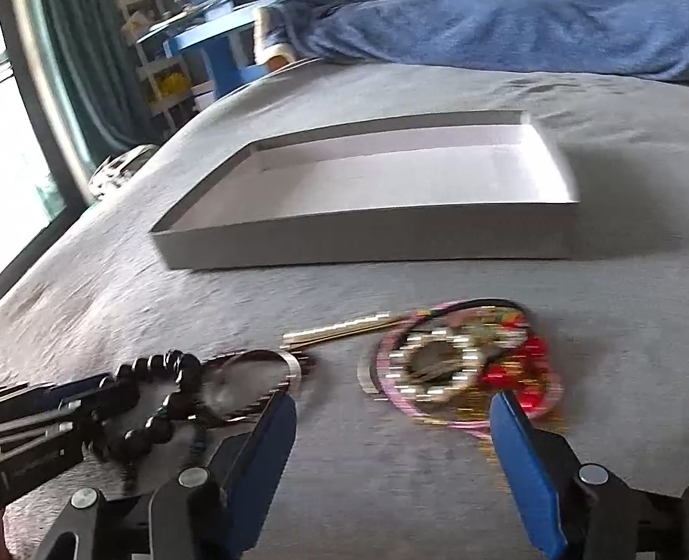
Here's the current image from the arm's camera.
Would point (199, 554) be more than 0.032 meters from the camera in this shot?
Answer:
yes
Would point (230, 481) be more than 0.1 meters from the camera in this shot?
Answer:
no
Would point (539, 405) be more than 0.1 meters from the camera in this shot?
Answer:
yes
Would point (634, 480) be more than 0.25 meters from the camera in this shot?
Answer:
no
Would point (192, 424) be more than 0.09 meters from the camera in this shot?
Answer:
yes
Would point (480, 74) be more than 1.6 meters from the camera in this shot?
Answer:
no
